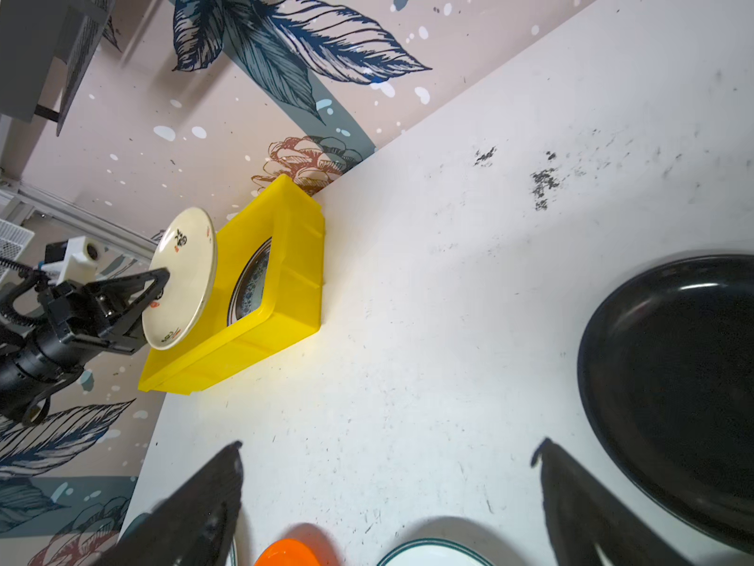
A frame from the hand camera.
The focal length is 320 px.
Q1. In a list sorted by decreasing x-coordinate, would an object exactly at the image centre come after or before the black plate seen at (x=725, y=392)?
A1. After.

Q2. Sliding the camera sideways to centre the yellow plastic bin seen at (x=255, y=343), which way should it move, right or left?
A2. Left.

